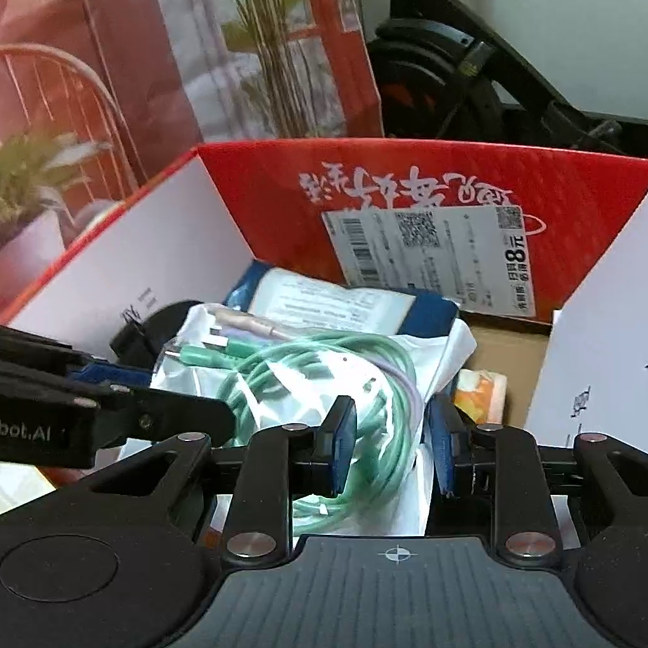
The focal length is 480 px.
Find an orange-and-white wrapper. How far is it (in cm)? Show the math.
Location: (481, 394)
Edges: (453, 394), (506, 400)
Span in the image = √((506 − 453)² + (400 − 394)²) = 53 px
Actual span ≈ 2.7 cm
Distance = focal length × actual span ÷ span in the image = 480 × 2.7 ÷ 53 = 24.5 cm
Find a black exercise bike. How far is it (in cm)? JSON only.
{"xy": [517, 69], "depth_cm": 82.2}
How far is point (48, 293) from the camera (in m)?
0.22
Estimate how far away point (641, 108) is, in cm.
94.0
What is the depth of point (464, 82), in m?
0.87
